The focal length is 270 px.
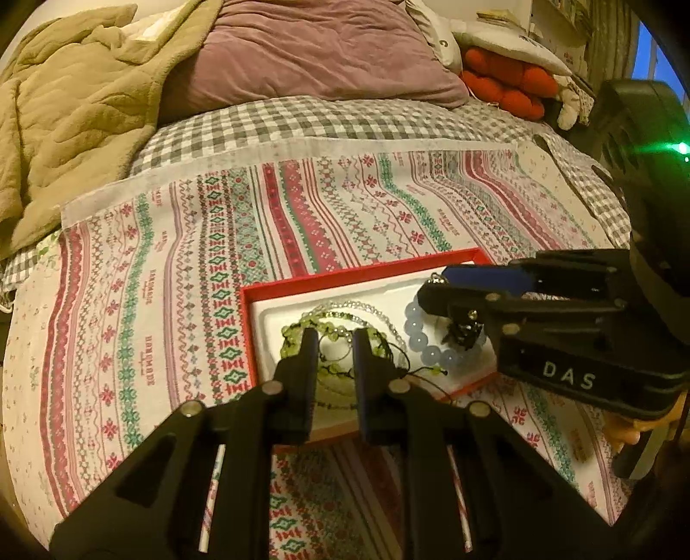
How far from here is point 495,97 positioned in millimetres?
625

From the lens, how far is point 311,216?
27.9 cm

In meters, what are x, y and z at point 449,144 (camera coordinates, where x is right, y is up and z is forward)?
(0.189, 0.209, 0.371)

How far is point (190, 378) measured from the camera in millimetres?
154

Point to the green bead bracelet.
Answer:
(298,334)

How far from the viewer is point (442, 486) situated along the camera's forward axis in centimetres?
4.1

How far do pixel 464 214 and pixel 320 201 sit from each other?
17.3 cm

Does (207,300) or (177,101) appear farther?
(177,101)

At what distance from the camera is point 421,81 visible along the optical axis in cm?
52.5

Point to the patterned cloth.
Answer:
[302,207]

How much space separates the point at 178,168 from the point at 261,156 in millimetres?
104

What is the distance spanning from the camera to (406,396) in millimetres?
73

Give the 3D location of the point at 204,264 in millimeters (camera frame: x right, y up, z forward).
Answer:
(-115, 6, 216)

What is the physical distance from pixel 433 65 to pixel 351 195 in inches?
23.18

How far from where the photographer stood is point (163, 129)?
0.355m

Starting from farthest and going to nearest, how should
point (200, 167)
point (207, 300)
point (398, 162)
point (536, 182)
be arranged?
point (536, 182) > point (398, 162) > point (200, 167) > point (207, 300)

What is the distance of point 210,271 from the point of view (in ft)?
0.699

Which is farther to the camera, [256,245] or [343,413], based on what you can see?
[256,245]

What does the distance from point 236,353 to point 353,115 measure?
0.385 m
